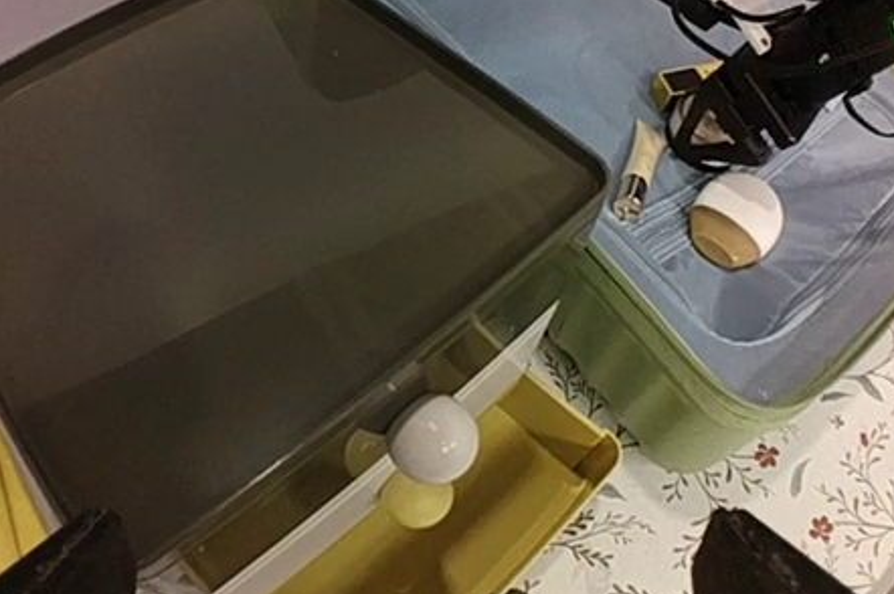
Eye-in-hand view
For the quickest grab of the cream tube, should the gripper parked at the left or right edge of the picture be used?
Right
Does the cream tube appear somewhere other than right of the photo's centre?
No
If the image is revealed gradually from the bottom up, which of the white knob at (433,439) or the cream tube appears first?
The white knob
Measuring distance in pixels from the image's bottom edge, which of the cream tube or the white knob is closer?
The white knob
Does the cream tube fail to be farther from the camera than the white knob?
No
